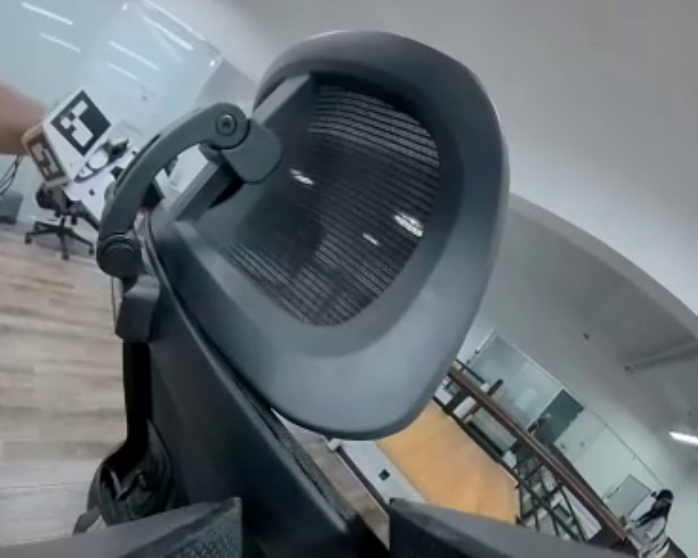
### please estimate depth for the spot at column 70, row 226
209.3 cm

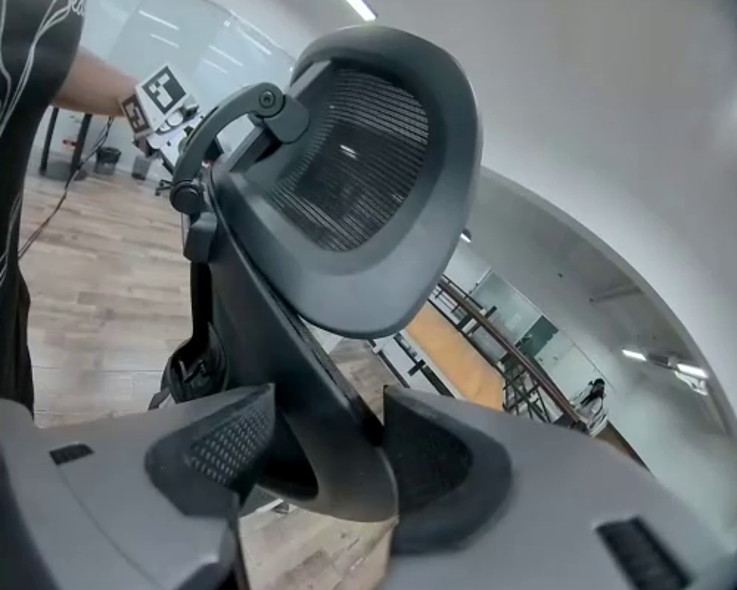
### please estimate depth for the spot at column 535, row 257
477.4 cm

